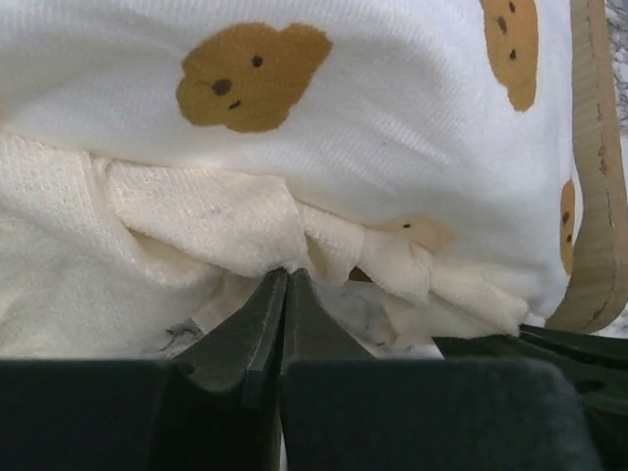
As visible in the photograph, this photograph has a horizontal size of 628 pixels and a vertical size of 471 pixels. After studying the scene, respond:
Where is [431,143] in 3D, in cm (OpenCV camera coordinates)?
(3.2, -2.5, 13.1)

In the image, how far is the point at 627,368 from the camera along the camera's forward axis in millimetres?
155

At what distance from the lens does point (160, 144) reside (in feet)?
0.408

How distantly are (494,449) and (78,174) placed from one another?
4.72 inches

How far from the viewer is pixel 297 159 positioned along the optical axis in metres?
0.133

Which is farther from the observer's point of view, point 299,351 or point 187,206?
point 187,206

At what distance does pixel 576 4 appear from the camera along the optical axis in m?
0.227

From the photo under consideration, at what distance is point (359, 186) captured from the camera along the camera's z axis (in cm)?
14.0

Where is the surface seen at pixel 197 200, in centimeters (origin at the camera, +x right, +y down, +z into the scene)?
(-3.2, -1.0, 13.2)

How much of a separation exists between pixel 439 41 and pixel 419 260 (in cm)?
7.6

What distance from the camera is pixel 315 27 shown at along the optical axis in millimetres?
105

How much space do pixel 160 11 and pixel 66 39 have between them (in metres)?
0.020

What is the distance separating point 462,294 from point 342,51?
0.330ft

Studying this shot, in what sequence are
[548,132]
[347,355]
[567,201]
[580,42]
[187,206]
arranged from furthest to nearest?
[580,42]
[567,201]
[548,132]
[187,206]
[347,355]

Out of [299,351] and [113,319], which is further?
[113,319]

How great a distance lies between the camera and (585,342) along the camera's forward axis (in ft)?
0.571

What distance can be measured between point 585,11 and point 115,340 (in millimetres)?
246

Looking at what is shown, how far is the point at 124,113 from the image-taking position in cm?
11.5

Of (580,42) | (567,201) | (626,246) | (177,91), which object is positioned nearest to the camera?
(177,91)

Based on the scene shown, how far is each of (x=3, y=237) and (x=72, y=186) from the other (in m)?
0.026

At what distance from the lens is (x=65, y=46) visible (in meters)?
0.097

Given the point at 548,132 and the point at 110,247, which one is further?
the point at 548,132

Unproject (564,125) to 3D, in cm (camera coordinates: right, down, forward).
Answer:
(9.0, -4.0, 17.3)
